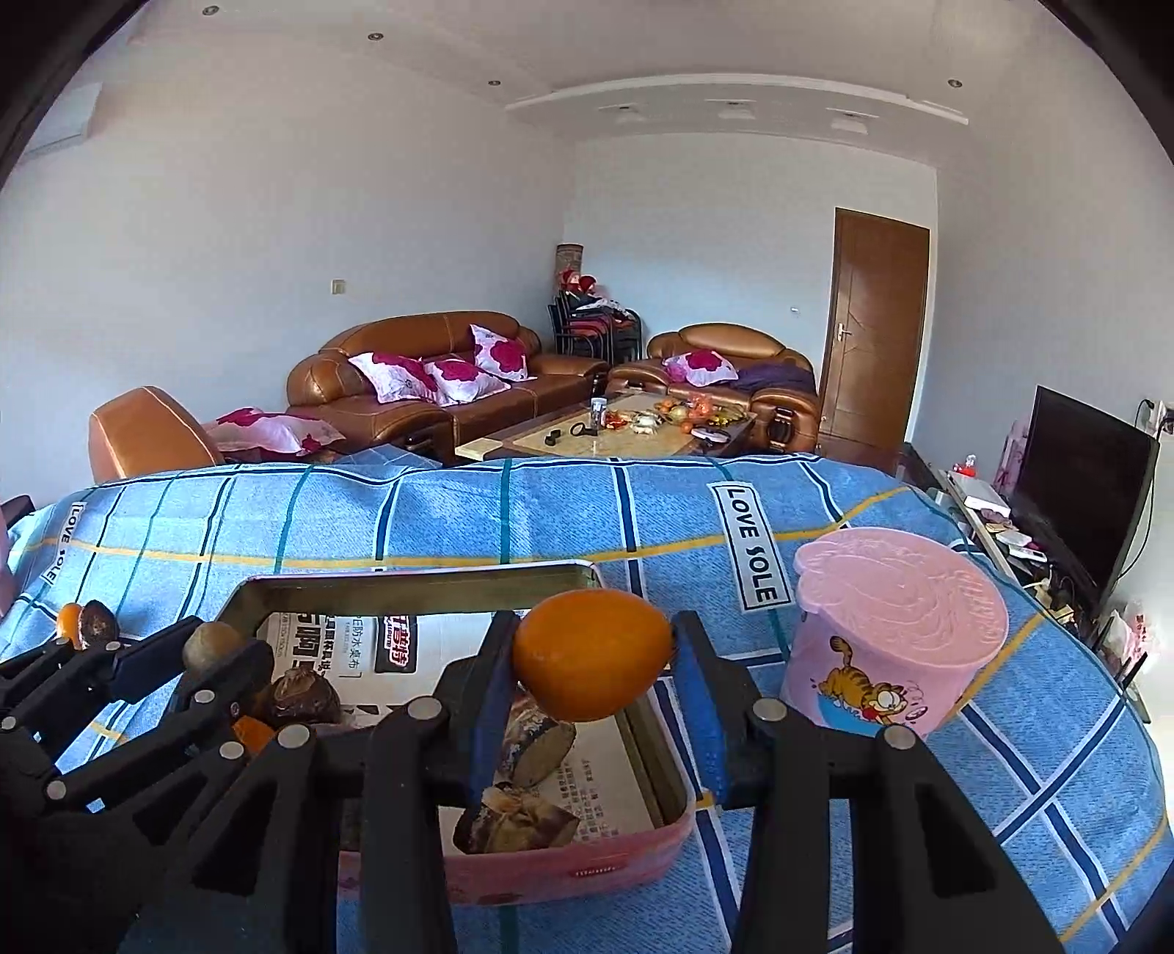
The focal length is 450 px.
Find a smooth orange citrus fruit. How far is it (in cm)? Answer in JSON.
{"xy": [593, 654], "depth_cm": 9.8}
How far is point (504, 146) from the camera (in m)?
2.852
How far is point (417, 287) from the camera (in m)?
2.655
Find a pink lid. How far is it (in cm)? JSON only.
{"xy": [891, 630], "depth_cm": 13.1}
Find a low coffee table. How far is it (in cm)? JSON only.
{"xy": [627, 439], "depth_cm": 160.4}
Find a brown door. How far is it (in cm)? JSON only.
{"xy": [869, 323], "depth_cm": 317.6}
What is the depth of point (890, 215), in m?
2.684
